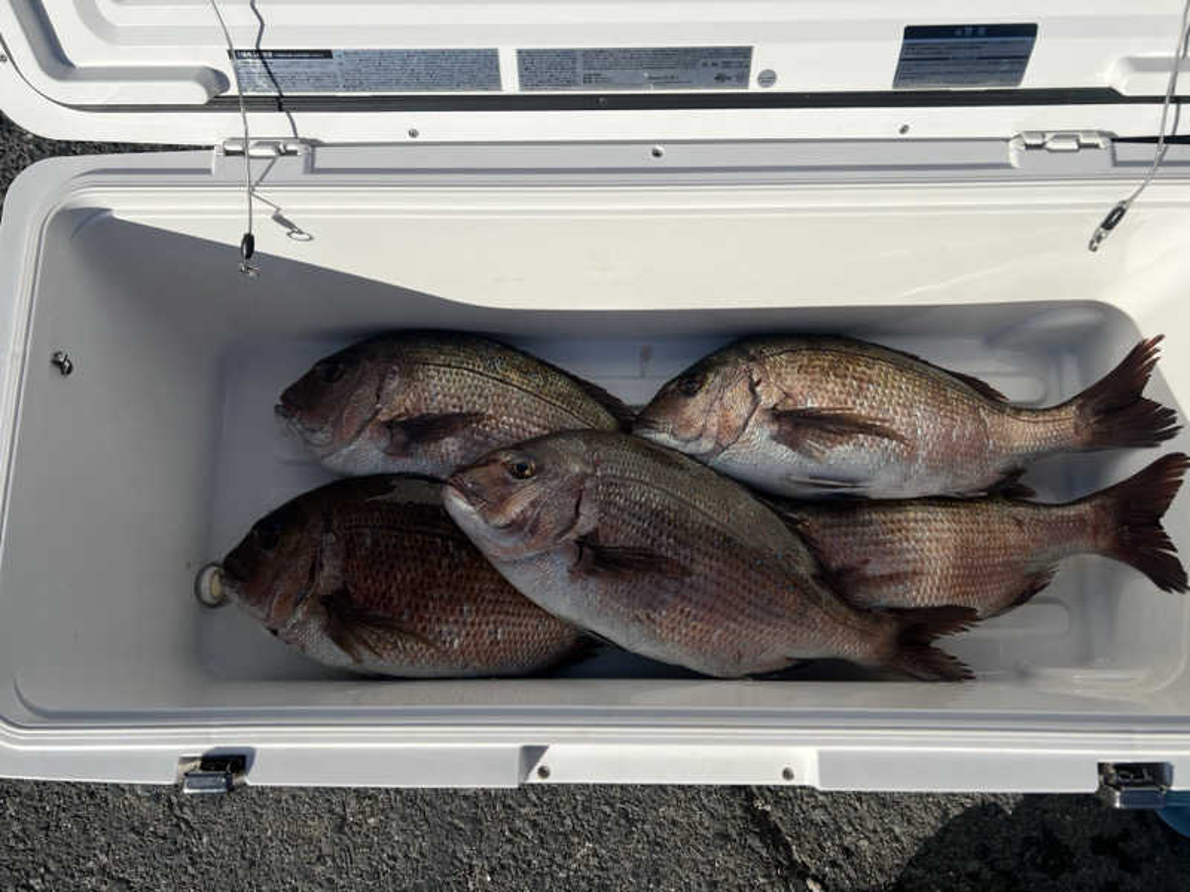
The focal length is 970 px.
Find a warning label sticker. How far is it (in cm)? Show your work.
Pixel: (366, 70)
Edge pixels: (235, 70), (497, 70)
Span in the image = 497 − 235 = 262 px
True span ≈ 21.0 cm
Depth = focal length × true span / span in the image = 970 × 21.0 / 262 = 77.7 cm
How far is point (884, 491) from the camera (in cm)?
89.7
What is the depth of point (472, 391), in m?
0.90
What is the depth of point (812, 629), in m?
0.81
